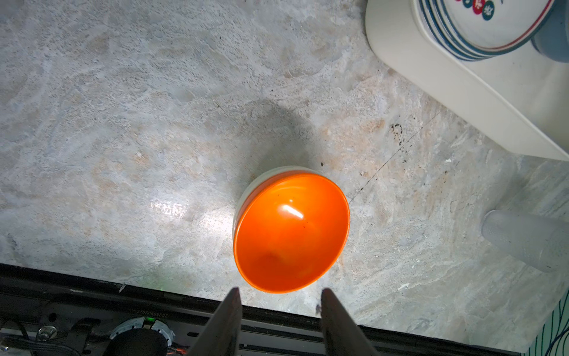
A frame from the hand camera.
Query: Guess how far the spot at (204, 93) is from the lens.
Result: Somewhere near 8.0 in.
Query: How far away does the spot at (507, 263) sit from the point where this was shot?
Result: Estimated at 15.5 in.
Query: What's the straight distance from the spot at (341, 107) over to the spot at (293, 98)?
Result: Around 2.4 in, point to point.
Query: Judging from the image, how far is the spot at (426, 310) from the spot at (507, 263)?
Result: ~7.6 in
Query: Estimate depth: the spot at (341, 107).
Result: I'd say 9.5 in.
